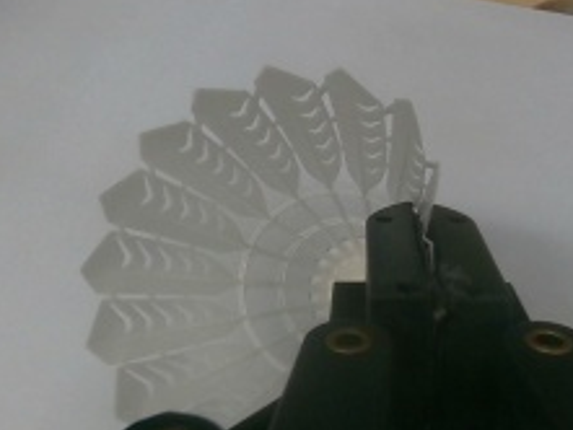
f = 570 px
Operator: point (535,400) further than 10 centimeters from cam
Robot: no
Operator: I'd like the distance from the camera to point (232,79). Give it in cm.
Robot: 24.8 centimeters
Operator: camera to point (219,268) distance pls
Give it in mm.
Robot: 162 millimeters
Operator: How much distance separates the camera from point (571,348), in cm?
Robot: 6.7 centimeters
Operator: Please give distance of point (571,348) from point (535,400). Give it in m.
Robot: 0.012 meters
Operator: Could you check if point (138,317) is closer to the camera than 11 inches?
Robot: yes
